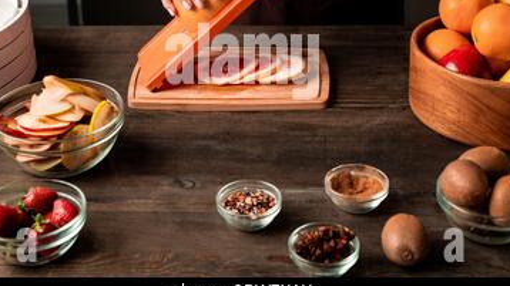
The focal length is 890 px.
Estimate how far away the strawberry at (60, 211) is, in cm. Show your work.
Edge pixels: (71, 201), (52, 225)
Real size ≈ 4.0 cm
Size in pixels = sqrt((71 - 52)^2 + (225 - 201)^2) = 31 px
Depth = focal length * real size / size in pixels = 890 * 4.0 / 31 = 114.8 cm
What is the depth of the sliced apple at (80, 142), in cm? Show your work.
Edge pixels: (79, 125), (78, 167)
Real size ≈ 6.1 cm
Size in pixels = sqrt((79 - 78)^2 + (167 - 125)^2) = 42 px
Depth = focal length * real size / size in pixels = 890 * 6.1 / 42 = 129.3 cm
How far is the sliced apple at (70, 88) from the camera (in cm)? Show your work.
Edge pixels: (42, 80), (103, 97)
Real size ≈ 9.7 cm
Size in pixels = sqrt((103 - 42)^2 + (97 - 80)^2) = 63 px
Depth = focal length * real size / size in pixels = 890 * 9.7 / 63 = 137.0 cm
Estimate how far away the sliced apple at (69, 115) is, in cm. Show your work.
Edge pixels: (52, 116), (85, 114)
Real size ≈ 4.8 cm
Size in pixels = sqrt((85 - 52)^2 + (116 - 114)^2) = 33 px
Depth = focal length * real size / size in pixels = 890 * 4.8 / 33 = 129.5 cm
